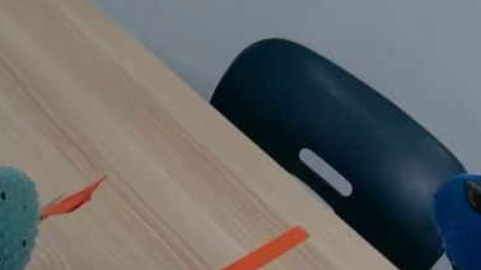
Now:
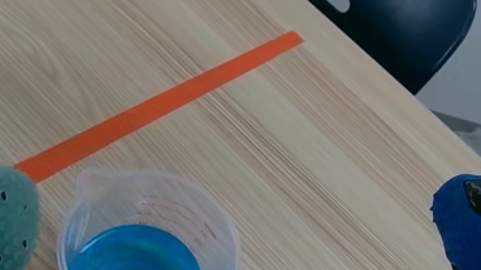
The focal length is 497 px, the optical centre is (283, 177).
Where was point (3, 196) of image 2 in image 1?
on the gripper
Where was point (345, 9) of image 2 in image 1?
[348, 193]
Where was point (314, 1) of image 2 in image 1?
[319, 185]
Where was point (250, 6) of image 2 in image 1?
[258, 204]
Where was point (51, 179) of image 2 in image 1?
out of view
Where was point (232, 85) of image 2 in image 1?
out of view
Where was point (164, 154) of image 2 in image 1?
out of view
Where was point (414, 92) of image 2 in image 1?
out of view
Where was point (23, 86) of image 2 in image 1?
out of view
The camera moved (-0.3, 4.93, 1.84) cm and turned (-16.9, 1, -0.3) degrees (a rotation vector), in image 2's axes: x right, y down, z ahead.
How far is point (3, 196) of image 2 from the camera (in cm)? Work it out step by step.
Match in image 1: it moves with the camera, so can't triangulate
Depth by eye: about 9.8 cm
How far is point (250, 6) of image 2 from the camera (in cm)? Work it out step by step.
Match in image 1: (258, 204)
Lens distortion: small
Without the rotation = (258, 204) rotated by (16.9, -1, 0.3) degrees = (249, 55)
Disparity in y = 55 - 6 = 49 px
Pixels from centre = 55 - 177 = -122 px
Depth = (focal length * move down - pixels from centre * move ahead) / disparity = (497 * 4.93 - (-122) * 1.84) / 49 = (2450.21 - (-224.48)) / 49 = 2674.69 / 49 = 54.6 cm
